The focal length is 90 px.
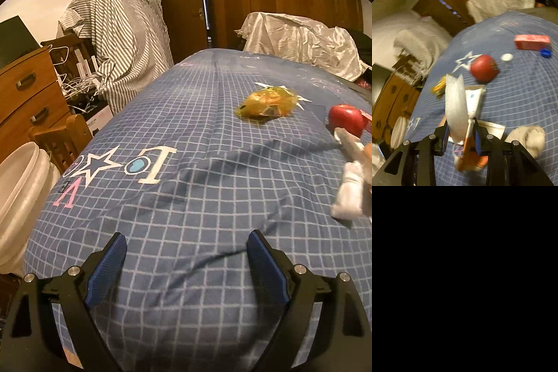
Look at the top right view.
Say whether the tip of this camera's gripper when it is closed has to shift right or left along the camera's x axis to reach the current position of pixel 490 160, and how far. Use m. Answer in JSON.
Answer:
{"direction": "right", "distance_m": 0.023}

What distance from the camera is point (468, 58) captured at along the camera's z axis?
0.408 m

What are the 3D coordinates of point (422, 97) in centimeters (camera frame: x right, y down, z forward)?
(-24.4, 2.2, 46.8)

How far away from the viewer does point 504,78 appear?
218 millimetres

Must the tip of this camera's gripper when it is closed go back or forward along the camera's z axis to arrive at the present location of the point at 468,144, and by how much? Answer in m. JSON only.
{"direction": "back", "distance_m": 0.026}

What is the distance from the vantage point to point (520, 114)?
0.468 ft

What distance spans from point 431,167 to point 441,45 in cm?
173.7

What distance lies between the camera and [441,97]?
337mm

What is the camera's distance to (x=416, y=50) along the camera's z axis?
3.740ft

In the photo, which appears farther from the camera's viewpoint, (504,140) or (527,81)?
(527,81)

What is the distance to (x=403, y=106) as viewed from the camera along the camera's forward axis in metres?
0.832

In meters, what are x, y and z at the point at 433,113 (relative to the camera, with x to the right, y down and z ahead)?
(-0.119, 0.075, 0.310)

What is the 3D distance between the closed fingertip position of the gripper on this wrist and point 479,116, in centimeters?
7.7

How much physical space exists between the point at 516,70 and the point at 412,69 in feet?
5.038

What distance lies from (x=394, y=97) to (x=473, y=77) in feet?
3.099

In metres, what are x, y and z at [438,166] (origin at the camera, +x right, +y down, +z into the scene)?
(-0.065, 0.186, 0.157)

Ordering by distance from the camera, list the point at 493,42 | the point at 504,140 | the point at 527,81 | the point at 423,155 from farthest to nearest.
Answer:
1. the point at 493,42
2. the point at 527,81
3. the point at 504,140
4. the point at 423,155

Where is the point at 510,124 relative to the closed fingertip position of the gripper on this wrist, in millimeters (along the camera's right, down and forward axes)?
(90, 15, 15)

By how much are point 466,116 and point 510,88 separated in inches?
5.50

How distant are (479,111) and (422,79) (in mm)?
1147

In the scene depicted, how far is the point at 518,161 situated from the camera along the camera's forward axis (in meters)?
0.042

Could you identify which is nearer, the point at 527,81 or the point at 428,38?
the point at 527,81

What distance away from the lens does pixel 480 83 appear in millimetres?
258

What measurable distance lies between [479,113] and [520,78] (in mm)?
137

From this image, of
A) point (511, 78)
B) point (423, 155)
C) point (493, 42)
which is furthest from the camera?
point (493, 42)

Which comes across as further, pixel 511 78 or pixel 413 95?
pixel 413 95

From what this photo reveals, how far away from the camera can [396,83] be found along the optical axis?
31.36 inches
